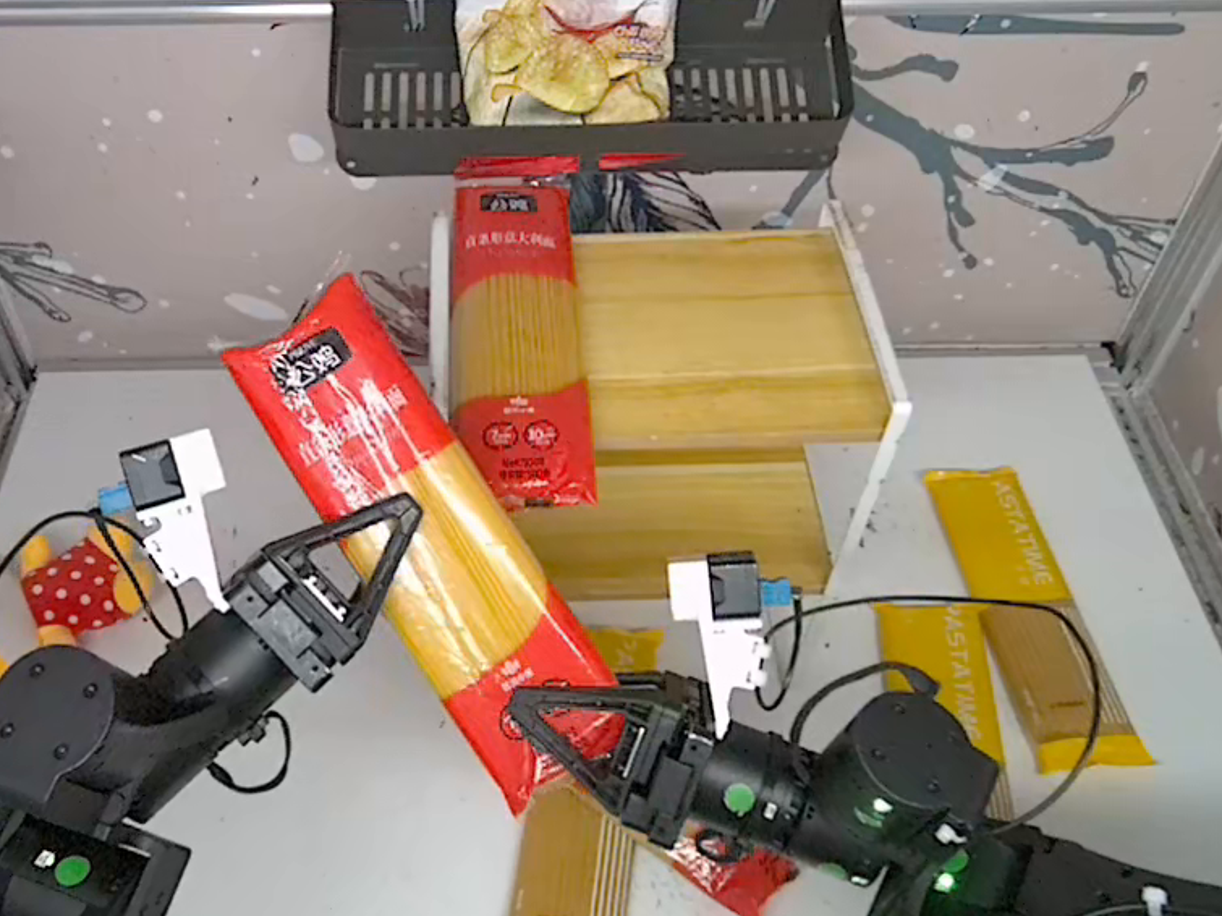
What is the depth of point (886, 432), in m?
0.730
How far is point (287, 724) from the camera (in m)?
0.607
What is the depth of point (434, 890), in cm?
89.2
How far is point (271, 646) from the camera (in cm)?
55.4
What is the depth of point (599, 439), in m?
0.728
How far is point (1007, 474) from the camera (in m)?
1.130
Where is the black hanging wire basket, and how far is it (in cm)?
(763, 84), 95.9 cm
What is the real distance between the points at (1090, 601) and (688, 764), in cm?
64.0
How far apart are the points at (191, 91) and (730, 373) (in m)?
0.575
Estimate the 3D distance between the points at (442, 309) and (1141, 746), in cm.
66.5
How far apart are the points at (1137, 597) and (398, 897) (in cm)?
69.2
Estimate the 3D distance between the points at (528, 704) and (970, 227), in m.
0.799
